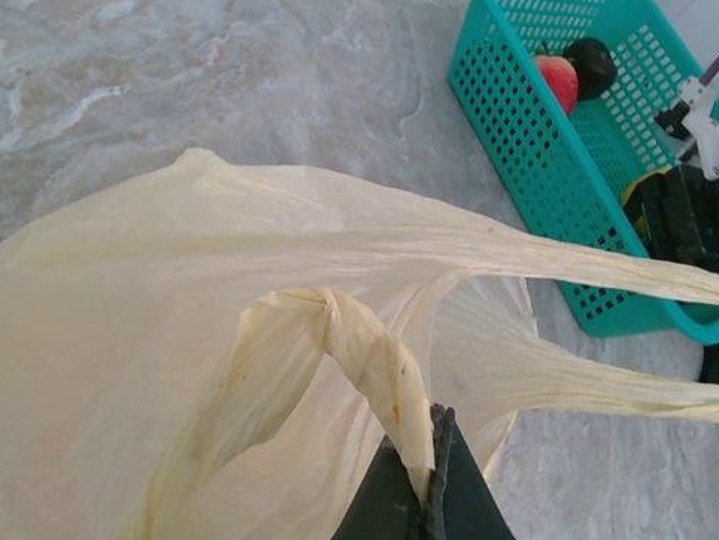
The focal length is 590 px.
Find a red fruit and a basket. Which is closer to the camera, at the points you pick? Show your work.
Red fruit: at (555, 69), depth ≈ 55.2 cm
Basket: at (566, 169), depth ≈ 43.5 cm
Compare the depths: 43.5 < 55.2
Closer: basket
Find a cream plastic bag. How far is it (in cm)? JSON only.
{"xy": [181, 363], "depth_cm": 26.2}
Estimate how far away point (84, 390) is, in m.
0.260
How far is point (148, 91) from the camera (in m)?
0.393
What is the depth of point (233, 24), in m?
0.457
